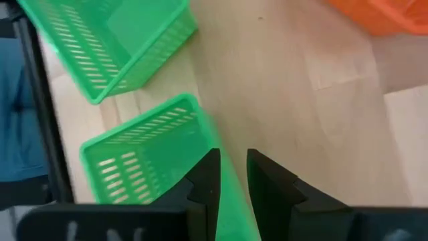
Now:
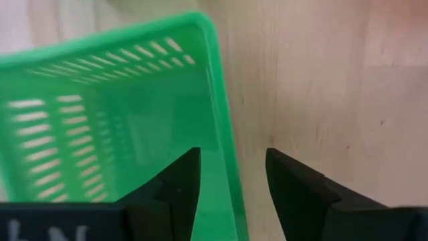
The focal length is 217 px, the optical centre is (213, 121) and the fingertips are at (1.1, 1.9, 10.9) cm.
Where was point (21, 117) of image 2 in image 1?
[104, 171]
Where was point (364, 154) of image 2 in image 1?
[336, 153]
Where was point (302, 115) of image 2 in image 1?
[280, 133]
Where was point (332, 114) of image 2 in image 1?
[302, 128]
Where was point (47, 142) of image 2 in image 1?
[119, 185]
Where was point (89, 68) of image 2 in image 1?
[137, 133]
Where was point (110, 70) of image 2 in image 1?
[149, 132]
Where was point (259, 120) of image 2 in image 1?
[252, 143]
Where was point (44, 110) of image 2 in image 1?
[115, 164]
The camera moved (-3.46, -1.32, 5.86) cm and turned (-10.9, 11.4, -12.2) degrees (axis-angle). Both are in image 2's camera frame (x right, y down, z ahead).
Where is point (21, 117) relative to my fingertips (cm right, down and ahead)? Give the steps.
Match in image 1: (104, 171)
Lens distortion: small
Corrected for the turn = (104, 171) rotated by (10.9, -11.4, 12.2) degrees = (41, 101)
Shift in x = 41 - 21 = 20 px
Pixels from centre = 41 - 213 = -172 px
Depth = (focal length * move right - pixels from centre * move ahead) / shift = (217 * (-3.46) - (-172) * 5.86) / 20 = (-750.82 - (-1007.92)) / 20 = 257.1 / 20 = 12.9 cm
Right of the camera: about -11.6 cm
Down from the camera: about -0.2 cm
From the fingertips = (right, down, depth) - fingertips = (-11.6, -0.2, 12.9) - (1.1, 1.9, 10.9) = (-12.7, -2.1, 2.0) cm
Between the fingers? no
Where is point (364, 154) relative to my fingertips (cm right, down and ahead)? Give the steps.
Match in image 1: (336, 153)
Lens distortion: small
Corrected for the turn = (336, 153) rotated by (10.9, -11.4, 12.2) degrees = (278, 129)
Shift in x = 278 - 364 = -86 px
Pixels from centre = 278 - 213 = 65 px
Depth = (focal length * move right - pixels from centre * move ahead) / shift = (217 * (-3.46) - 65 * 5.86) / (-86) = (-750.82 - 380.9) / (-86) = -1131.72 / (-86) = 13.2 cm
Right of the camera = (x - centre x) * depth / focal length = (364 - 213) * 13.2 / 217 = 9.2 cm
Down from the camera = (y - centre y) * depth / focal length = (154 - 121) * 13.2 / 217 = 2.0 cm
From the fingertips = (right, down, depth) - fingertips = (9.2, 2.0, 13.2) - (1.1, 1.9, 10.9) = (8.1, 0.1, 2.3) cm
Between the fingers? no
